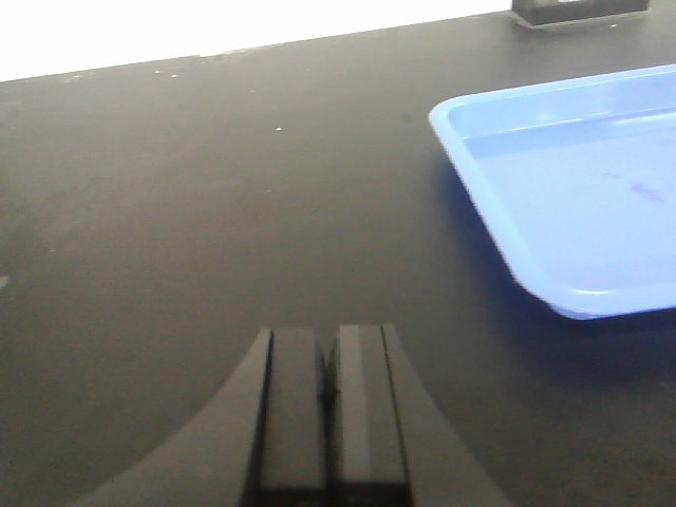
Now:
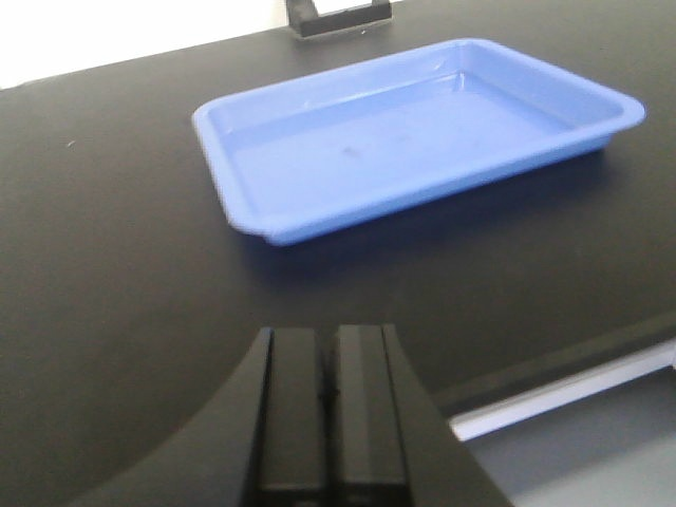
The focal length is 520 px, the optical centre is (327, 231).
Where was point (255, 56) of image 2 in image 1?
[475, 44]
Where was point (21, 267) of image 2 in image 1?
[239, 275]
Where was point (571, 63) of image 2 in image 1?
out of view
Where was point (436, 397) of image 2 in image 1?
out of view
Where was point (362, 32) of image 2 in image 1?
[612, 25]
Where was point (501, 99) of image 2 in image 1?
out of view
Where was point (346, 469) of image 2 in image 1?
on the gripper
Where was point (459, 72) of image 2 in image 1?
out of view
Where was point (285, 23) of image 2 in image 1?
[508, 7]
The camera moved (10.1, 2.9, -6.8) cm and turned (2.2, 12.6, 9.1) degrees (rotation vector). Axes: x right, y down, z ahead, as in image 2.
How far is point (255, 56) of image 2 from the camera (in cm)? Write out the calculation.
In image 1: (475, 44)
Lens distortion: small
Without the rotation = (475, 44) rotated by (-2.2, -12.6, -9.1) degrees = (328, 60)
Parallax in x = 328 - 255 = 73 px
Pixels from centre = 328 - 327 = 1 px
Depth = (focal length × move right - pixels from centre × move ahead) / parallax = (520 × 10.1 - 1 × (-6.8)) / 73 = (5252 - (-6.8)) / 73 = 5258.8 / 73 = 72.0 cm
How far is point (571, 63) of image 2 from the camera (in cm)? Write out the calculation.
In image 1: out of view, so can't triangulate
Depth ≈ 55.6 cm
